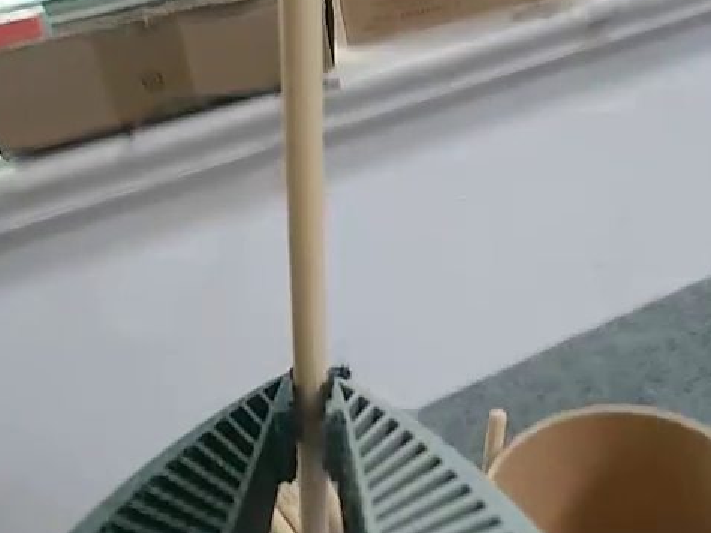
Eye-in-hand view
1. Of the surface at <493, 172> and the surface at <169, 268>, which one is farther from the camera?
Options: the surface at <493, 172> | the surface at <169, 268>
the surface at <493, 172>
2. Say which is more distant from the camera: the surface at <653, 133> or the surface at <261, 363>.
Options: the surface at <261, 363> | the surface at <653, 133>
the surface at <653, 133>
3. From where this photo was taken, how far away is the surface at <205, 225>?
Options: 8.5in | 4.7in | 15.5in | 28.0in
15.5in
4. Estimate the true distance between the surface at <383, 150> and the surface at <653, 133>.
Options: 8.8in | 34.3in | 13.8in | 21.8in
8.8in
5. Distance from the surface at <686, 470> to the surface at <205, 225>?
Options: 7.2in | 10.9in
10.9in
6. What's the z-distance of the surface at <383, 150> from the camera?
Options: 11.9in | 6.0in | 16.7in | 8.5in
16.7in
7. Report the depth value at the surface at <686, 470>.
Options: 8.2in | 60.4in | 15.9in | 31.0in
8.2in
